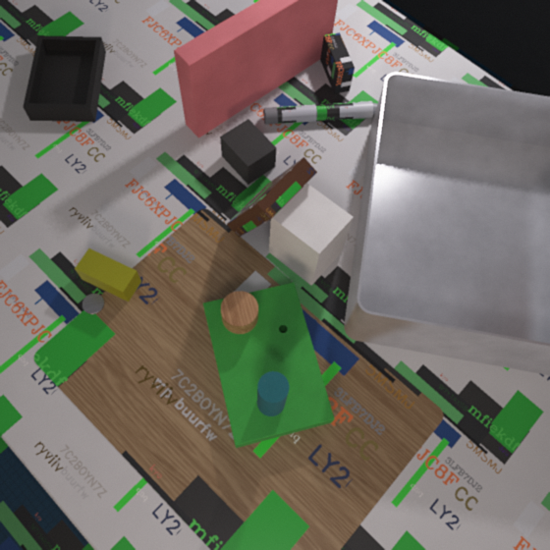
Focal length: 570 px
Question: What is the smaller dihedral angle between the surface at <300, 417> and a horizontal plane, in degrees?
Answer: 0 degrees.

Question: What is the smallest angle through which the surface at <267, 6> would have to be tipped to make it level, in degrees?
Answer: 0 degrees.

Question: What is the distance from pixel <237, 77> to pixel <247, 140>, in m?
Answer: 0.071 m.

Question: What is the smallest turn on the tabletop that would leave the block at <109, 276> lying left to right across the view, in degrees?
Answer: 26 degrees.

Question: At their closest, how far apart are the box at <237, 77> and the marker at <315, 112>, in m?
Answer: 0.021 m.

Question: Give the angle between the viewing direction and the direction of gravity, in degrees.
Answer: 24 degrees.

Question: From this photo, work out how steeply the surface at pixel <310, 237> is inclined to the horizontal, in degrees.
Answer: 0 degrees.

